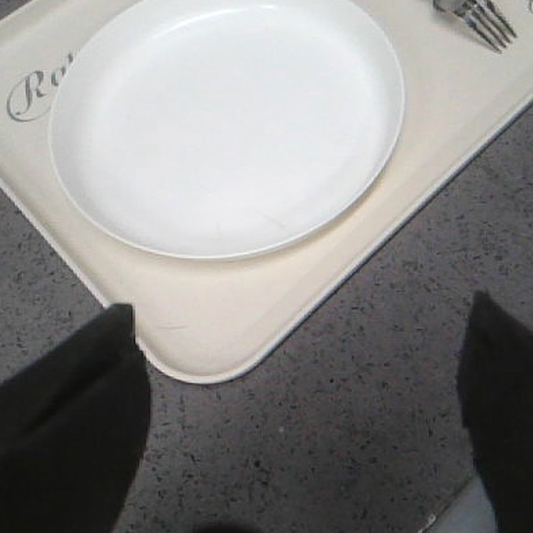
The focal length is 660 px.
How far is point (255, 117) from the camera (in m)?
0.361
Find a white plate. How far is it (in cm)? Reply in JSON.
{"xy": [225, 117], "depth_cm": 36.3}
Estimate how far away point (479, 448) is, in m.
0.106
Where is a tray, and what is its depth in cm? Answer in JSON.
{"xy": [214, 315], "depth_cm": 30.5}
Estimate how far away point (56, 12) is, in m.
0.418
